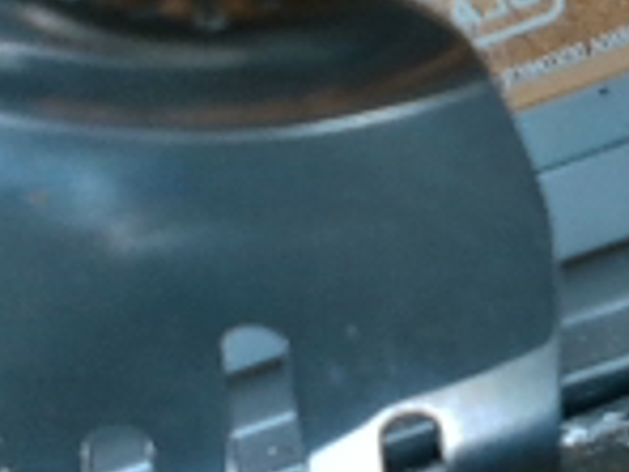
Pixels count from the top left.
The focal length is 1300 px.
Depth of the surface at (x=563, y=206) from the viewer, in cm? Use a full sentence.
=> The z-distance from the camera to the surface at (x=563, y=206) is 18.8 centimeters.
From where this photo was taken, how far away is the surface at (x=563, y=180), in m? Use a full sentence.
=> The camera sees the surface at (x=563, y=180) at a depth of 0.188 meters.
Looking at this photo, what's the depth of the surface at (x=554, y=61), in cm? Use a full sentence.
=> The estimated depth of the surface at (x=554, y=61) from the camera is 18.5 centimeters.
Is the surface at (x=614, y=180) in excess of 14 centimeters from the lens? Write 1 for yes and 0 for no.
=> 1
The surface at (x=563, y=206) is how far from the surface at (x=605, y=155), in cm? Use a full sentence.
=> The distance of the surface at (x=605, y=155) from the surface at (x=563, y=206) is about 1.0 centimeters.
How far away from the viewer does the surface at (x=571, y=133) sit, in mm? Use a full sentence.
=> The depth of the surface at (x=571, y=133) is 187 millimeters.
